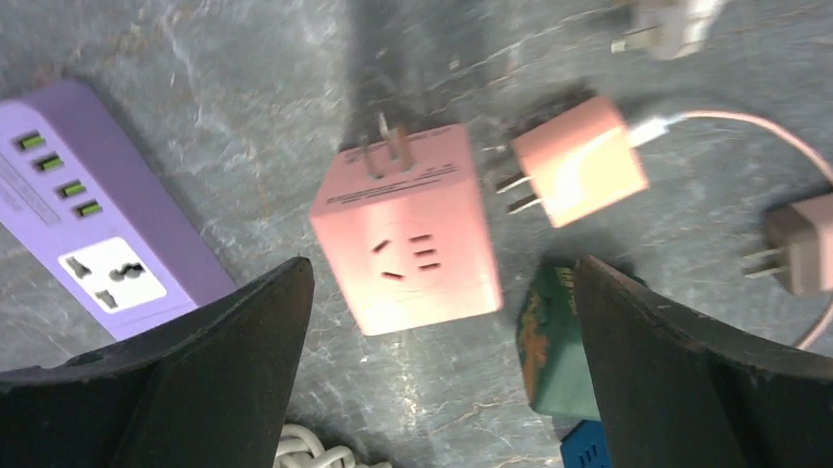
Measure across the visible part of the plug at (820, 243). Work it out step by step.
Actual size ≈ 4.5 cm
Opposite edges: (809, 199), (832, 288)
Size in pixels = √((832 - 809)² + (288 - 199)²) = 92 px
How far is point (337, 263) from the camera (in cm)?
17.1
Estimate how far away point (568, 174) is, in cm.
19.0
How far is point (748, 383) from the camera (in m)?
0.06
